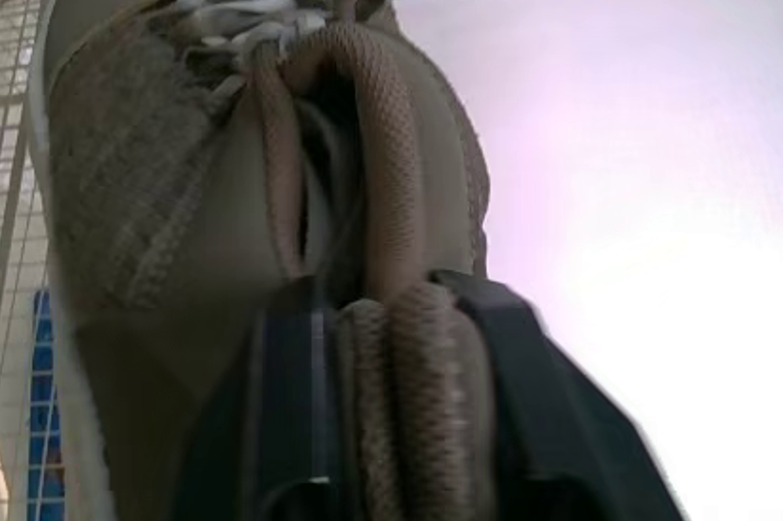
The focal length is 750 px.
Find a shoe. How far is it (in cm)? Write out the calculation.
Location: (249, 139)
Opposite edges: (54, 270), (484, 238)
Size in the image = √((484 − 54)² + (270 − 238)²) = 431 px
Real size ≈ 6.7 cm
Distance from the camera = focal length × real size / size in the image = 750 × 6.7 / 431 = 11.7 cm
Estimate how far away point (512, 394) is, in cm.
6.9
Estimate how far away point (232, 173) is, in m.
0.110
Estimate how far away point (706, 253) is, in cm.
80.8
